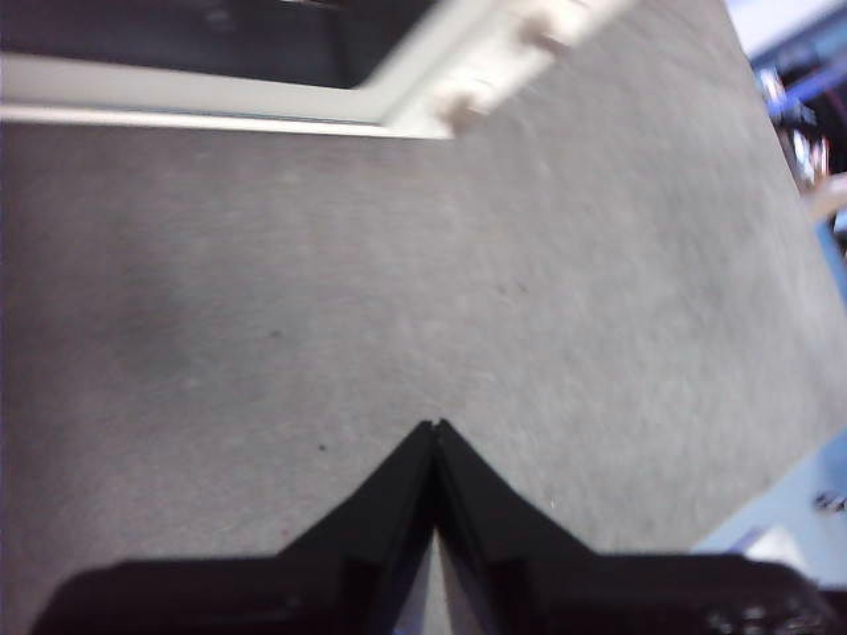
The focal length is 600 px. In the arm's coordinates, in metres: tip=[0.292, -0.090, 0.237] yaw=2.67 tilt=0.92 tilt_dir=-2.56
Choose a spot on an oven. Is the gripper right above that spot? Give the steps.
Oven: at (397, 81)
Where the gripper would land: (190, 532)
Offset right in the image ≈ 0.059 m
Offset up in the image ≈ 0.245 m
Image right, in the arm's axes = (cos(yaw), sin(yaw)) = (cos(2.67), sin(2.67)) = (-0.891, 0.454)
Image up, in the arm's axes = (-sin(yaw), cos(yaw)) = (-0.454, -0.891)
Move = offset right * image right + offset up * image up = 0.059 * (-0.891, 0.454) + 0.245 * (-0.454, -0.891) = (-0.164, -0.192) m
Target = tip + move = (0.292, -0.090) + (-0.164, -0.192) = (0.128, -0.282) m
Distance to move = sqrt((-0.164)^2 + (-0.192)^2) = 0.253 m
Lined up (within 0.02 m)? 0.253 >= 0.02, so no
